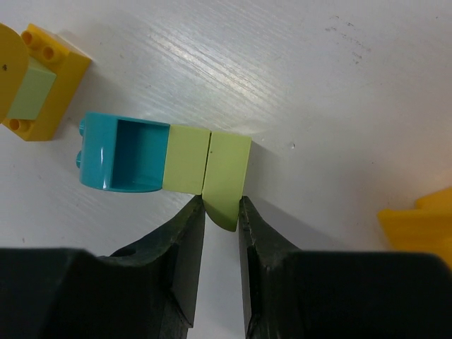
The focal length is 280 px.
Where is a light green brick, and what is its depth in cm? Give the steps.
Pixel: (33, 91)
Opposite edges: (22, 118), (43, 66)
Apparent size = √((43 − 22)² + (118 − 66)²) = 56 px
Actual size ≈ 3.2 cm
Distance = focal length × actual size ÷ apparent size = 280 × 3.2 ÷ 56 = 16.0 cm
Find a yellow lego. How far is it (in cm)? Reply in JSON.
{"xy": [44, 46], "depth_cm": 15.5}
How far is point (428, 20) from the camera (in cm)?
13.7
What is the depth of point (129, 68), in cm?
17.0
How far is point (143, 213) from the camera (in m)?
0.180
